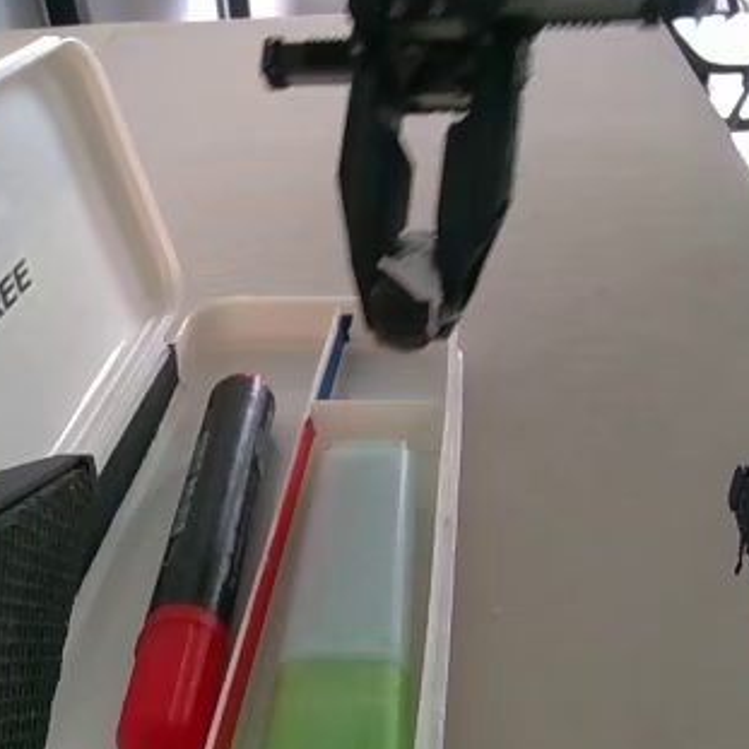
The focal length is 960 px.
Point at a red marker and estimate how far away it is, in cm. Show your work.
Pixel: (203, 564)
Endpoints: (163, 568), (240, 587)
Apparent span = √((240 - 163)² + (587 - 568)²) = 79 px
True span ≈ 1.6 cm
Distance = focal length · true span / apparent span = 960 · 1.6 / 79 = 19.4 cm
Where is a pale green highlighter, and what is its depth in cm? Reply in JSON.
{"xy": [348, 661], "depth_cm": 17.9}
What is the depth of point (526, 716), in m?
0.178
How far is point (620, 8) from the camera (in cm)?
22.0
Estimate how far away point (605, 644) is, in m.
0.190
